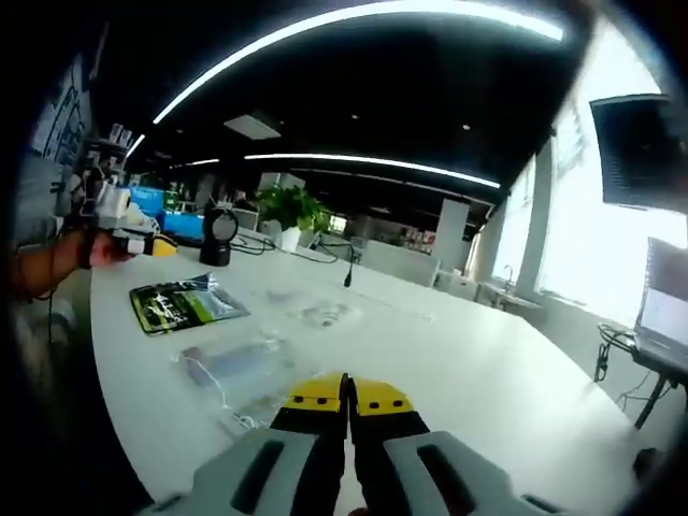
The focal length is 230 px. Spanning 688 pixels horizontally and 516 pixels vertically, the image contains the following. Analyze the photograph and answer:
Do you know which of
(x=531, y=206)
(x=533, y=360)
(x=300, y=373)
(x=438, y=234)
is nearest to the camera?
(x=300, y=373)

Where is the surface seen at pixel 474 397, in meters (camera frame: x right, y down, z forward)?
(0.142, 0.160, 0.216)

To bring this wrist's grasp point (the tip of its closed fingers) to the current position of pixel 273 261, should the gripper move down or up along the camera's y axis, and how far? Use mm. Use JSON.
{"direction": "up", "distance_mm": 66}

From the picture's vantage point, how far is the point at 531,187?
2241 mm

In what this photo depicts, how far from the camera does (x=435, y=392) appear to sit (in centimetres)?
22.1

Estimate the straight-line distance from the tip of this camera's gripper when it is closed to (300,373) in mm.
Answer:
116

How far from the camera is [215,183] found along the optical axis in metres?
4.735

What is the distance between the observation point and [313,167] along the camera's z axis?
4.805m

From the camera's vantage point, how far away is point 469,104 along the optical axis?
1.974m

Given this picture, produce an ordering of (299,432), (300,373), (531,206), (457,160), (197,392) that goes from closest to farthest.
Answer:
(299,432) → (197,392) → (300,373) → (531,206) → (457,160)

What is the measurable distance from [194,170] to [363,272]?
6.139 m

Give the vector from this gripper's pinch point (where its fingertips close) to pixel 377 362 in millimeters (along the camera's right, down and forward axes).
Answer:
(15, 68, 141)

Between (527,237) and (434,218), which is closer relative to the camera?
(527,237)

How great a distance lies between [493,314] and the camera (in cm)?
77.8

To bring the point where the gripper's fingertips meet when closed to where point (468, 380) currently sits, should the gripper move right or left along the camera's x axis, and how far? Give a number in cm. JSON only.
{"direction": "right", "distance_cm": 14.1}

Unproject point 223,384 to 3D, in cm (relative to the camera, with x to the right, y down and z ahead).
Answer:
(-11.3, 10.0, 14.8)

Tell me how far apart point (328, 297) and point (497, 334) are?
0.450 meters

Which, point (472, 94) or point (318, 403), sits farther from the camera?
point (472, 94)

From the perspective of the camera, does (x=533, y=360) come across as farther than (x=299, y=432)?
Yes

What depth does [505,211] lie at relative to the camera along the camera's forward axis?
3683 millimetres

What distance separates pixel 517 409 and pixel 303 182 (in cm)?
564.6

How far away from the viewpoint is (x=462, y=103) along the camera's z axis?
78.77 inches

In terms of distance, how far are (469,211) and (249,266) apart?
18.213ft

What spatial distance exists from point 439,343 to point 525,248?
8.416 ft

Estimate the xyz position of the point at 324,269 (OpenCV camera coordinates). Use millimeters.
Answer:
(-118, 15, 805)

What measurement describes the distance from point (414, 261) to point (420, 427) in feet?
4.008

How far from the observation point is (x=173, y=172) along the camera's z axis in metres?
4.370
